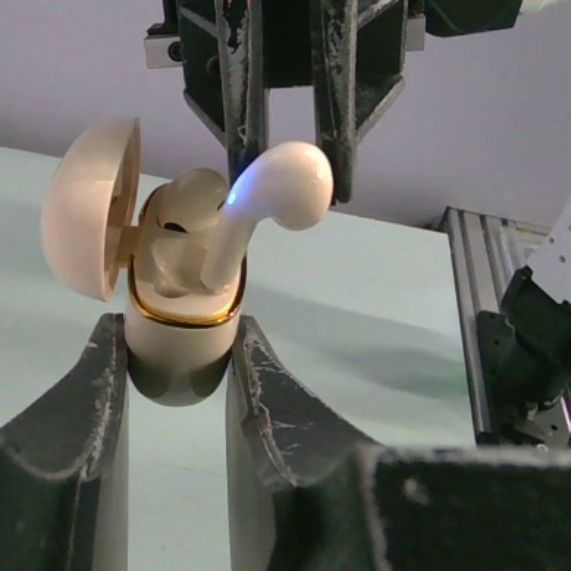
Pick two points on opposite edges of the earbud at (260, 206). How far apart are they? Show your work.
Real size ≈ 2.4 cm
Opposite edges: (212, 239), (328, 162)
Size in the image = √((328 - 212)² + (239 - 162)²) = 139 px
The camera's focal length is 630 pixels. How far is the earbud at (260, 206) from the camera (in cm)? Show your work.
Depth = focal length · real size / size in the image = 630 · 2.4 / 139 = 10.9 cm
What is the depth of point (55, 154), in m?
0.975
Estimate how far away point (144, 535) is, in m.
0.062
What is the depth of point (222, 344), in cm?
11.7
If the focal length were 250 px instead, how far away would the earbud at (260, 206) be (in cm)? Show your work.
Depth = focal length · real size / size in the image = 250 · 2.4 / 139 = 4.3 cm
